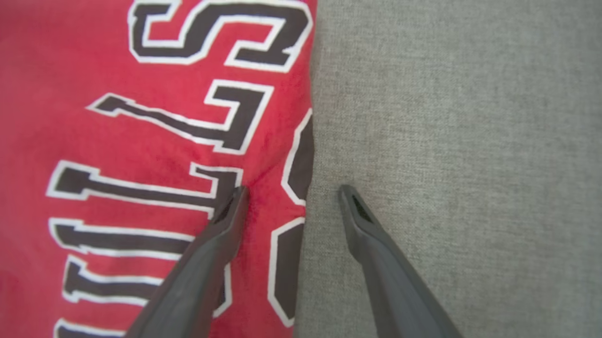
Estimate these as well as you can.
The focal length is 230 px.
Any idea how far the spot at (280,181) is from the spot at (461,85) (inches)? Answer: approximately 4 in
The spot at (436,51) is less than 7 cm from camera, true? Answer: nope
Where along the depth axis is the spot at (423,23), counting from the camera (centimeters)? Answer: approximately 11 cm
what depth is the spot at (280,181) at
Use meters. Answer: approximately 0.11 m
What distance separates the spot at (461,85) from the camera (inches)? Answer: approximately 4 in
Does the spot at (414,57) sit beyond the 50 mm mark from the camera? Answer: yep
